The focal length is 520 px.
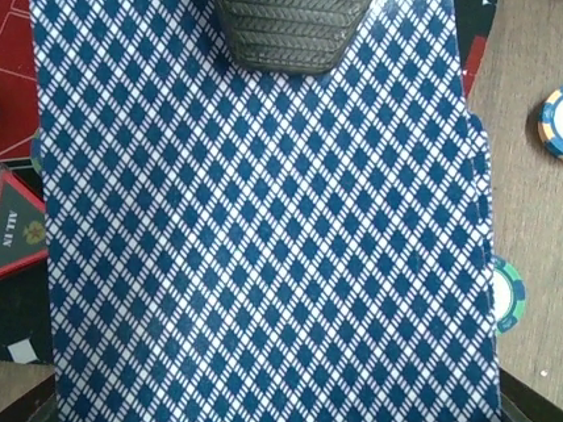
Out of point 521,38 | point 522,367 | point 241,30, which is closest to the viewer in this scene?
point 241,30

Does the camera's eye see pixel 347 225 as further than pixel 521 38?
No

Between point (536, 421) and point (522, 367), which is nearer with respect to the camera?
point (536, 421)

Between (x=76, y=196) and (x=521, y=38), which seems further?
(x=521, y=38)

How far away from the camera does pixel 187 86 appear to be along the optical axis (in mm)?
73

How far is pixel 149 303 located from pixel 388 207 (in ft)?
0.119

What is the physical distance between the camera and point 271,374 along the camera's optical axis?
7.2 cm

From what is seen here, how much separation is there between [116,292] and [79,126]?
0.024 m

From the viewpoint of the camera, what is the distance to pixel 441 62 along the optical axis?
0.241 ft

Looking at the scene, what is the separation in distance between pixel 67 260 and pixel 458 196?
2.20 inches

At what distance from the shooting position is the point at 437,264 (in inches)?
2.85

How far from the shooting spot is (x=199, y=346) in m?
0.072

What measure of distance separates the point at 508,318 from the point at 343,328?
20.5 centimetres

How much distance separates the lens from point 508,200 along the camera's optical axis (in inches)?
10.30

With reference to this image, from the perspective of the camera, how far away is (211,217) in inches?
2.87

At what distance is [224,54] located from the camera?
73 millimetres

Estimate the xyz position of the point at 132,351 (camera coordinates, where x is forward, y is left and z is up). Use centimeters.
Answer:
(7.2, 2.1, -2.0)

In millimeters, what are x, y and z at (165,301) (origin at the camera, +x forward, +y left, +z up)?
(72, 16, -13)

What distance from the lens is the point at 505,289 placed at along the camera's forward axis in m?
0.249

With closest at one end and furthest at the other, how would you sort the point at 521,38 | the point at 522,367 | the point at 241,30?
1. the point at 241,30
2. the point at 522,367
3. the point at 521,38

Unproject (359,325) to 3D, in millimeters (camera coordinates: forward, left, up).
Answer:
(72, -11, -16)

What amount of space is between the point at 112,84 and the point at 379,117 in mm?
38
